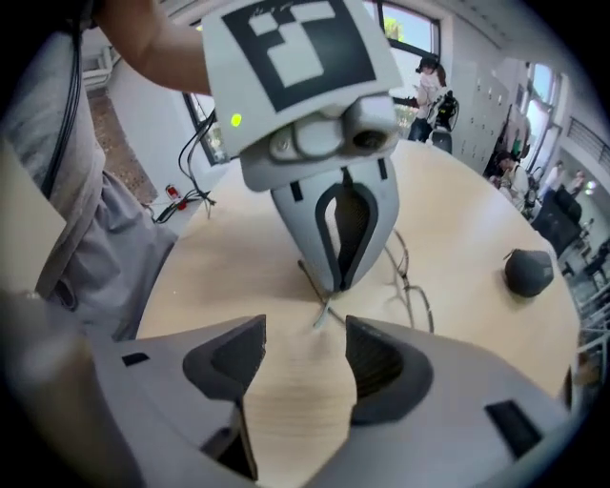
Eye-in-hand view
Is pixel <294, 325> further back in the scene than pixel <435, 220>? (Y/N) N
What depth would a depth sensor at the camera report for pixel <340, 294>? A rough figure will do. ~15 cm
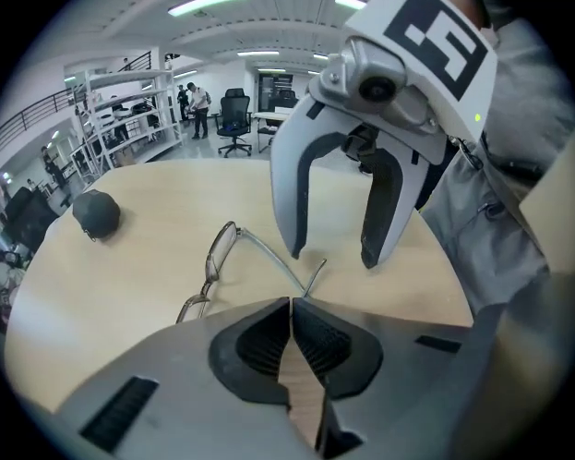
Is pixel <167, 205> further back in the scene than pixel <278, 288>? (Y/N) Y
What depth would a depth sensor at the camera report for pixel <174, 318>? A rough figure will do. ~9 cm
